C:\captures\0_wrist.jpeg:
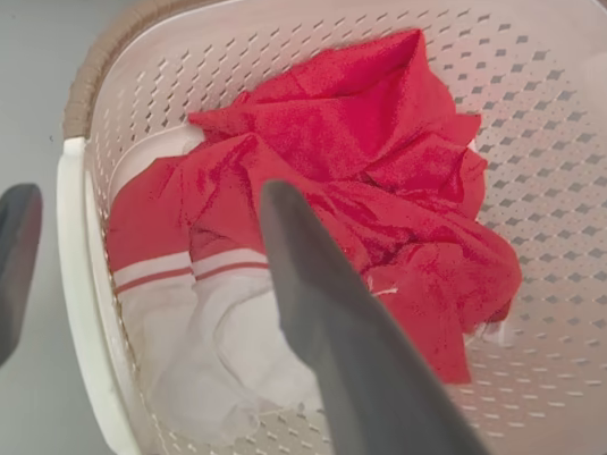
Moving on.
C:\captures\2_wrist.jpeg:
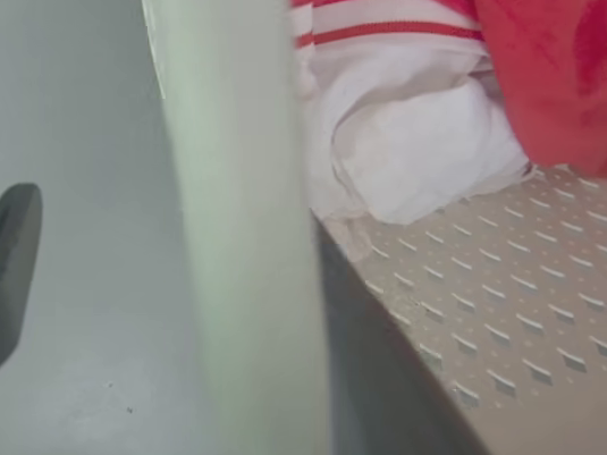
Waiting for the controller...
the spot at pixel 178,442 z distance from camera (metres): 0.314
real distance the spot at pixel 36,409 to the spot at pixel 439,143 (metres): 0.228
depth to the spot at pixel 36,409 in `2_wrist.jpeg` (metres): 0.271
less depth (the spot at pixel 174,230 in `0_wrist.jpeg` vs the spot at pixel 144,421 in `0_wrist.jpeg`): spot at pixel 144,421 in `0_wrist.jpeg`
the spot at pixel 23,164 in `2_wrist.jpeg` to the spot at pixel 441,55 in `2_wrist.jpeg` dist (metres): 0.165
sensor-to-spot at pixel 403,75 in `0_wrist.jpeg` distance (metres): 0.344
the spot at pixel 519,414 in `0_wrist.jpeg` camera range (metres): 0.331
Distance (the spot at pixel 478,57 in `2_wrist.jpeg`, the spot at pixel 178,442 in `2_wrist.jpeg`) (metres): 0.246
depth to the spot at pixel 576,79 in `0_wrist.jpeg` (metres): 0.346
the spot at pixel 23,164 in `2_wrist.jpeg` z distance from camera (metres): 0.214
